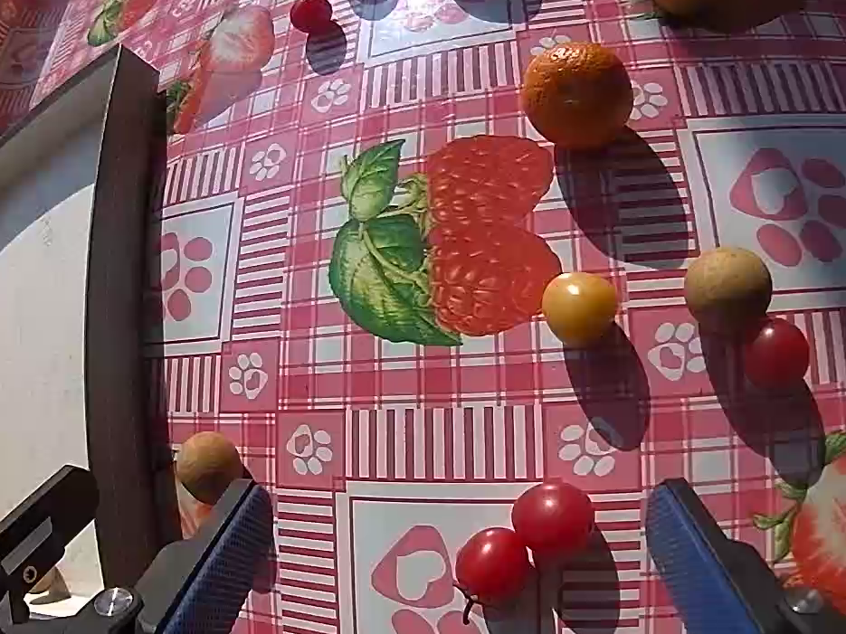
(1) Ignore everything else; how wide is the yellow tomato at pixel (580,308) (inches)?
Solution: Just about 0.9 in.
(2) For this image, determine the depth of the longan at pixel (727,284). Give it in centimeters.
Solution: 14.4 cm.
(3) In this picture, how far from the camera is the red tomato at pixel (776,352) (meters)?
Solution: 0.140 m.
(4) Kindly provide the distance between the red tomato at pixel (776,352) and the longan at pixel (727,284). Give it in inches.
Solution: Somewhere around 1.0 in.
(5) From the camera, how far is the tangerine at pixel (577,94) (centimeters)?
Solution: Close to 16.1 cm.
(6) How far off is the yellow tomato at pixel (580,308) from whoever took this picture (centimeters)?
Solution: That's 15.8 cm.
